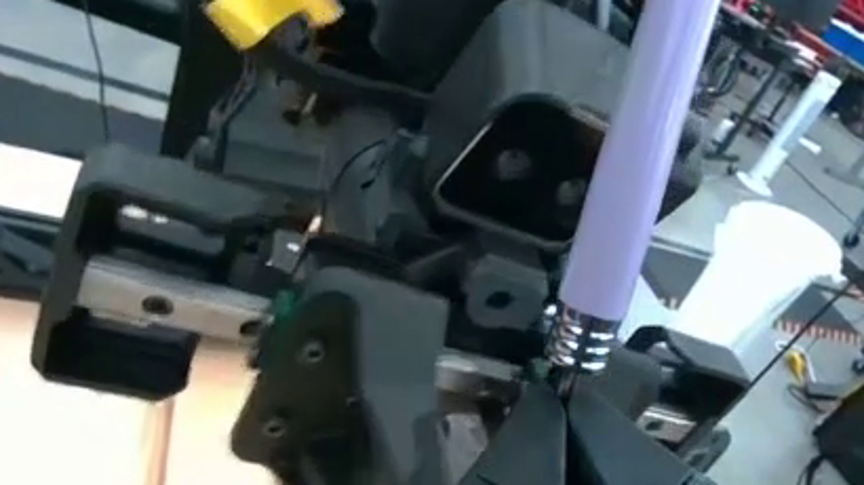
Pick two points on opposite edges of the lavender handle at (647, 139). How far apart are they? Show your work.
True size ≈ 1.1 cm
Edge pixels: (609, 128), (678, 149)
Size in the image = √((678 - 609)² + (149 - 128)²) = 72 px
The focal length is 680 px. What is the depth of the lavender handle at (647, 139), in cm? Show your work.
Depth = focal length × true size / size in the image = 680 × 1.1 / 72 = 10.4 cm
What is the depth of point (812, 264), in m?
2.121
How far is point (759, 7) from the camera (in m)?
4.183
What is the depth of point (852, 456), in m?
2.244
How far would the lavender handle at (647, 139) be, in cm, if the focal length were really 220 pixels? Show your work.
Depth = focal length × true size / size in the image = 220 × 1.1 / 72 = 3.4 cm
